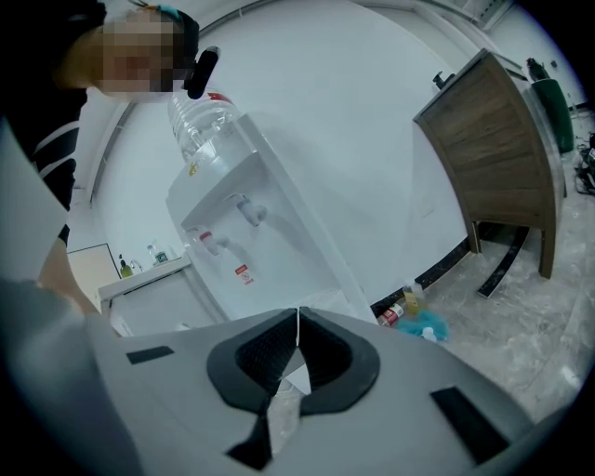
The camera sees the point at (x=190, y=250) at a depth of 28.3cm.
The picture puts the point at (x=239, y=294) at a depth of 30.5cm.
The front-to-back separation from the point at (x=325, y=291) back to the point at (x=344, y=218) is 28.7cm.
Measured in 3D, the distance from the point at (x=344, y=218) to the point at (x=325, y=291) is 36.5cm.
Of the point at (x=351, y=243) and the point at (x=305, y=273), the one farther from the camera is the point at (x=351, y=243).
The real-world distance between the point at (x=383, y=265) and the point at (x=351, y=243) is approximately 18.3cm.
distance from the point at (x=305, y=273) to the point at (x=190, y=250) is roughly 27.2cm
